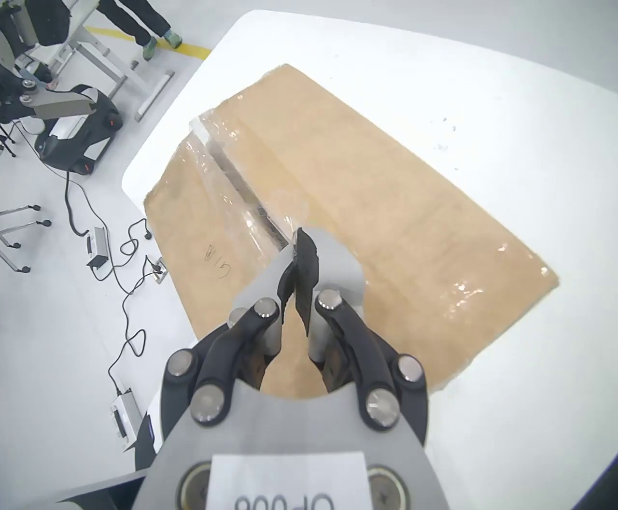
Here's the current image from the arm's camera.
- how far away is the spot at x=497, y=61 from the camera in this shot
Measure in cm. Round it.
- 32 centimetres
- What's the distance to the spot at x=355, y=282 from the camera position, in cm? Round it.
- 10 centimetres
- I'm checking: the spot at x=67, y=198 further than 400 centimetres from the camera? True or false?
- false
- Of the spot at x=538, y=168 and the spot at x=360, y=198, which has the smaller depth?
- the spot at x=360, y=198
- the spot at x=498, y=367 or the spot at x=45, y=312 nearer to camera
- the spot at x=498, y=367
